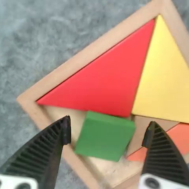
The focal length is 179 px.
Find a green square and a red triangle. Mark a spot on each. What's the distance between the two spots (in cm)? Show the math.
Green square: at (105, 136), depth ≈ 12.8 cm
Red triangle: at (102, 84), depth ≈ 12.7 cm
Gap in the image plane ≈ 3.7 cm
Depth gap = 12.8 - 12.7 = 0.1 cm
Distance = sqrt(gap in the image plane^2 + depth gap^2) = sqrt(3.7^2 + 0.1^2) = 3.7 cm
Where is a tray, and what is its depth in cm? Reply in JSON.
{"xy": [89, 53], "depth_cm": 12.3}
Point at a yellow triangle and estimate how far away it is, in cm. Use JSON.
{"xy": [167, 87], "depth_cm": 12.9}
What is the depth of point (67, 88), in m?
0.13
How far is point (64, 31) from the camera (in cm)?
12.7
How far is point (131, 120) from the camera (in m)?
0.14
